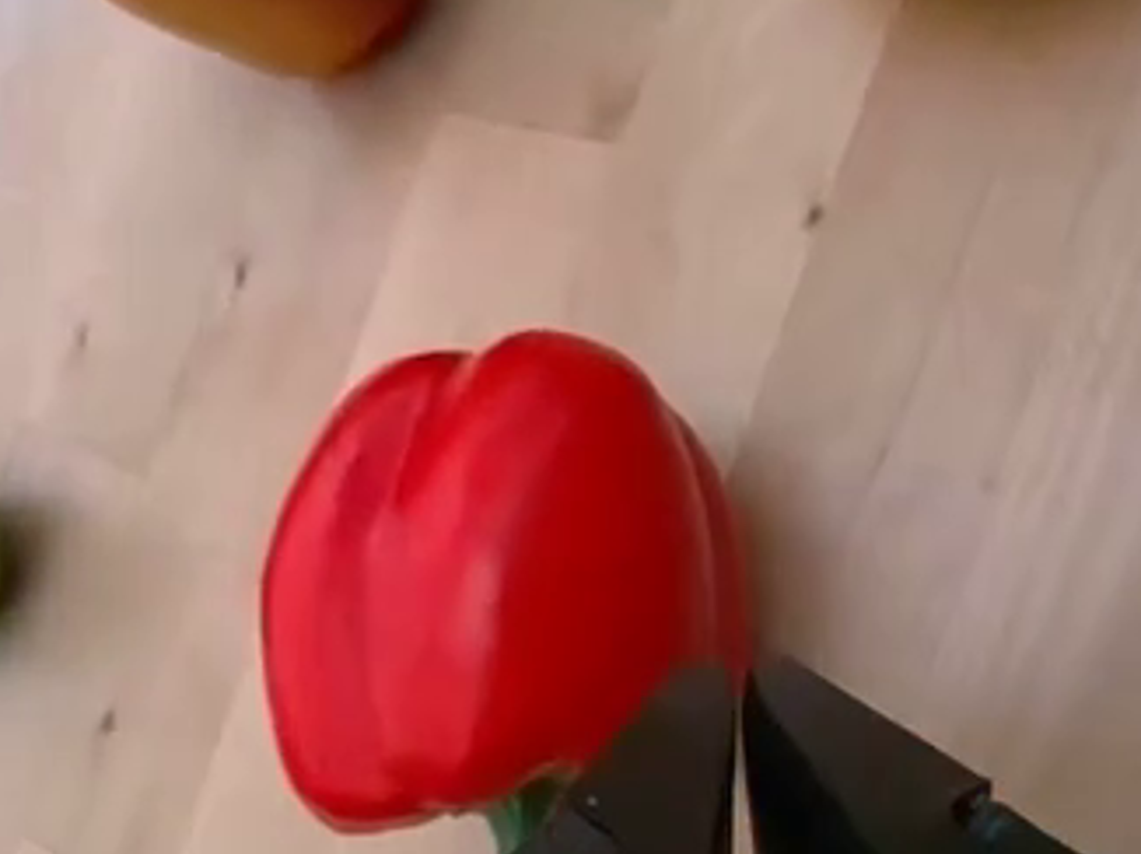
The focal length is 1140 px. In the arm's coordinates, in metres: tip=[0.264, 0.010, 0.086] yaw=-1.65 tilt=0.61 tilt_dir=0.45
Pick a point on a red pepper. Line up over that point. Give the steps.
Red pepper: pixel (509, 572)
Where the gripper would land: (869, 720)
Gap right in the picture ≈ -0.039 m
Gap up in the picture ≈ 0.020 m
Picture right, in the arm's axes = (cos(yaw), sin(yaw)) = (cos(-1.65), sin(-1.65)) = (-0.079, -0.997)
Picture up, in the arm's axes = (-sin(yaw), cos(yaw)) = (0.997, -0.079)
Move = gap right * picture right + gap up * picture up = -0.039 * (-0.079, -0.997) + 0.020 * (0.997, -0.079) = (0.023, 0.037) m
Goal = tip + move = (0.264, 0.010) + (0.023, 0.037) = (0.287, 0.047) m
Distance to move = sqrt(0.023^2 + 0.037^2) = 0.044 m
Already lined up (within 0.02 m)? 0.044 >= 0.02, so no
